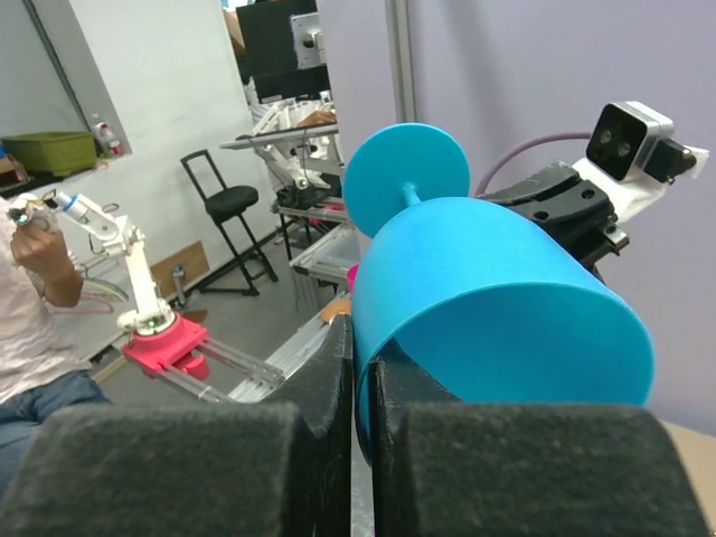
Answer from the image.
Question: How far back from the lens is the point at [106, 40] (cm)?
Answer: 221.7 cm

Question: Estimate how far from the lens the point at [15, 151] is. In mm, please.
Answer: 2084 mm

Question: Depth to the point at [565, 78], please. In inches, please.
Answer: 23.3 in

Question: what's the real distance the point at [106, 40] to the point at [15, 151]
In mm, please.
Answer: 716 mm

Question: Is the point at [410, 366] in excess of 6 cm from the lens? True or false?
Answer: true

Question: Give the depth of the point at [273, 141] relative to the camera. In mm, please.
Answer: 1312 mm

